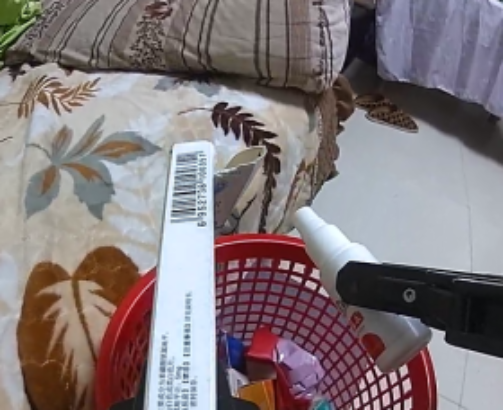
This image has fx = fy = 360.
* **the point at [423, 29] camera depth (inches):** 56.6
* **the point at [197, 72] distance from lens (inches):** 20.2
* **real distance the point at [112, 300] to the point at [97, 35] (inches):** 19.4
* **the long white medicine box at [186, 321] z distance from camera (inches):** 2.9
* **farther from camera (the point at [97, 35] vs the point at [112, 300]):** point at [97, 35]
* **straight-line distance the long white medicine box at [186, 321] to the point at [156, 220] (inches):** 8.7
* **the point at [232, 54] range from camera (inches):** 18.2
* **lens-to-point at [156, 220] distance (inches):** 11.2
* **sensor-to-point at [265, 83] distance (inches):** 19.7
